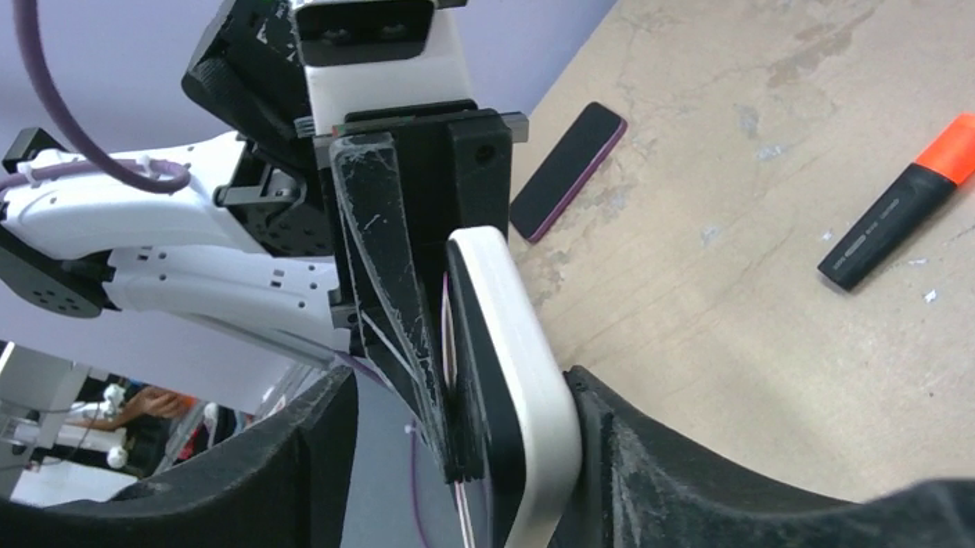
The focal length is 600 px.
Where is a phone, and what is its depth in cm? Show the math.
Location: (594, 132)
Edges: (518, 231), (611, 111)
Size in the image = √((611 - 518)² + (231 - 111)²) = 152 px
Actual size ≈ 14.6 cm
Depth = focal length × actual size / size in the image = 600 × 14.6 / 152 = 57.6 cm
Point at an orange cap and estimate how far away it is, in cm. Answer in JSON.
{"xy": [974, 134], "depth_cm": 30.7}
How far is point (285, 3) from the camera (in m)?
0.252
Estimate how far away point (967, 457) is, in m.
0.272
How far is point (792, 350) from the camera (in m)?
0.356
